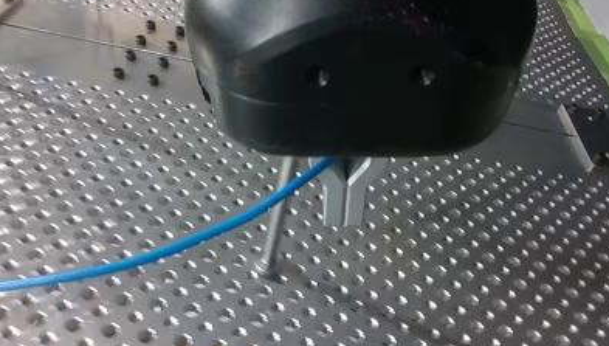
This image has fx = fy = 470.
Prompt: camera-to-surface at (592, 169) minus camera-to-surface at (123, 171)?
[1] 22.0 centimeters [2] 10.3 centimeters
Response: 2

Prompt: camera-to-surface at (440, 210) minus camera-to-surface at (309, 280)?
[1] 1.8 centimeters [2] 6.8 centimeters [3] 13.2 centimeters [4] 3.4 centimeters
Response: 2

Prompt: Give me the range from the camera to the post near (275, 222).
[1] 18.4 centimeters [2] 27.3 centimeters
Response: 2

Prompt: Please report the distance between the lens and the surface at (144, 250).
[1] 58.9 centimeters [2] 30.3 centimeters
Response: 2

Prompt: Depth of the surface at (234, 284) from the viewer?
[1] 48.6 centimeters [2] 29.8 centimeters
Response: 2

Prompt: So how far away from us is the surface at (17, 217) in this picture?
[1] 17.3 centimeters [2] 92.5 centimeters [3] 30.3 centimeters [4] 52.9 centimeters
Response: 3

